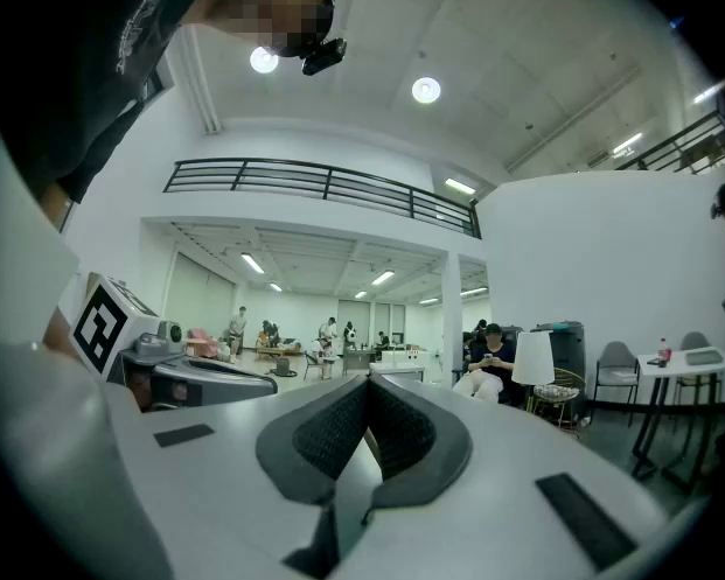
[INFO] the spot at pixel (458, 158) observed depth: 342.5 centimeters
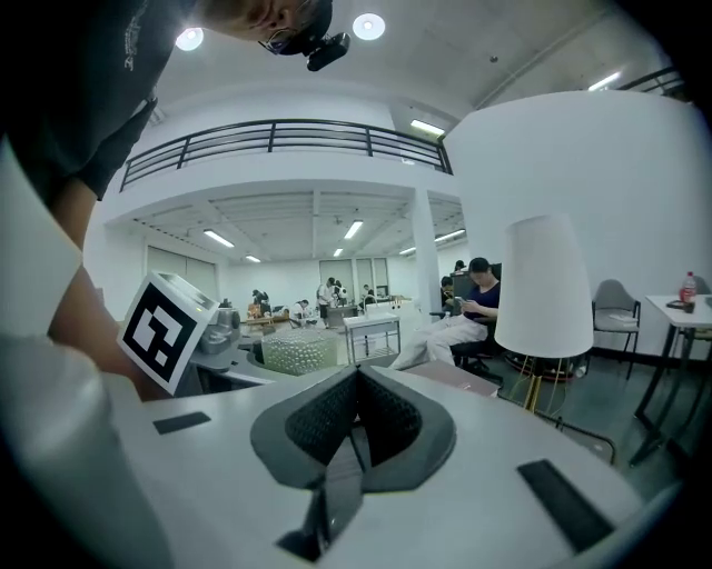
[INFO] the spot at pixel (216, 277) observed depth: 494.2 centimeters
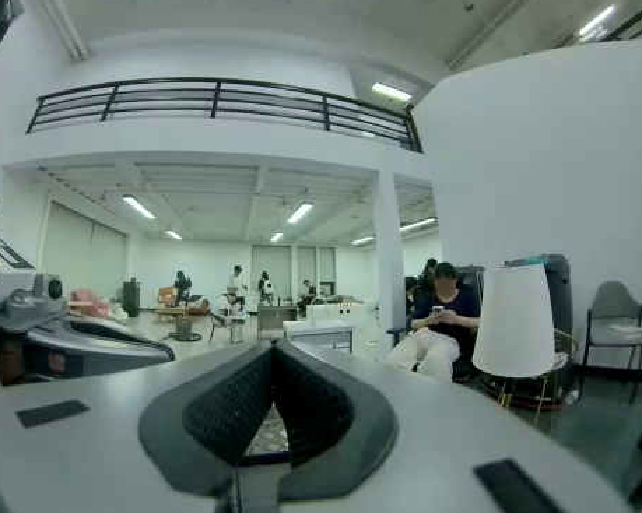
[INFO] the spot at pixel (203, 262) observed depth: 529.7 centimeters
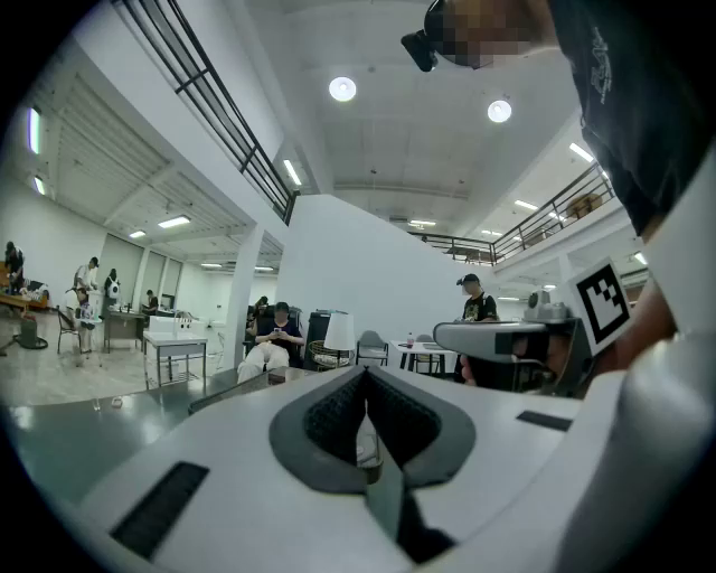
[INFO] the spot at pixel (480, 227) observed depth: 671.3 centimeters
